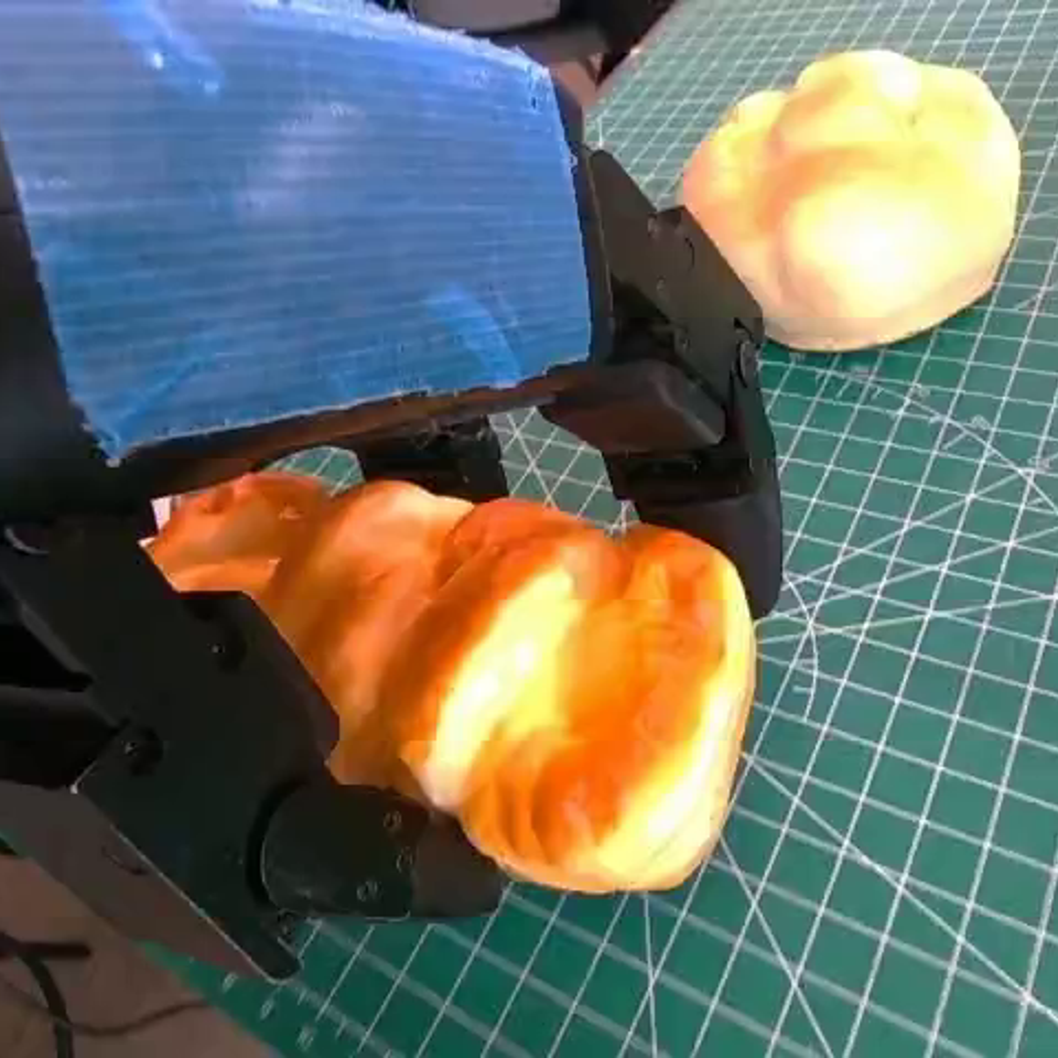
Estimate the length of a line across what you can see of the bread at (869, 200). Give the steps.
Actual size ≈ 6.4 cm
Endpoints: (799, 82), (941, 320)
Size in pixels = √((941 - 799)² + (320 - 82)²) = 277 px
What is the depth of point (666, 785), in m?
0.102
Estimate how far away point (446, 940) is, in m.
0.146
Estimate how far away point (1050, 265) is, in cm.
20.9
